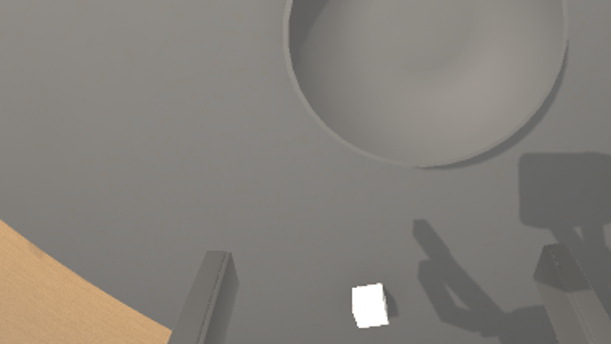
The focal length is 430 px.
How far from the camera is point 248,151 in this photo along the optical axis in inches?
11.78

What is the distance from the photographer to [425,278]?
1.198 ft

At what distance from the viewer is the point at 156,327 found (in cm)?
180.2

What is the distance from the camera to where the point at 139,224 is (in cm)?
35.0

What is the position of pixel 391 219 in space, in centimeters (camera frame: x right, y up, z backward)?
(6.7, -3.7, -32.6)

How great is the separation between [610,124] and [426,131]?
0.513 feet

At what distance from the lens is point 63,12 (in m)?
0.246

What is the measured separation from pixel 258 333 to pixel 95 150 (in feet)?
0.820

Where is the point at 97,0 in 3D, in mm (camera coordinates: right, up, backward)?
(-139, 109, -241)

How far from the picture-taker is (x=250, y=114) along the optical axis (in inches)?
11.11

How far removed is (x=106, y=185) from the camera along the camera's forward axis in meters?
0.328

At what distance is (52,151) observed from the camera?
314mm

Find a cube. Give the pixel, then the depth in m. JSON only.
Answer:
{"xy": [369, 306], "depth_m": 0.354}
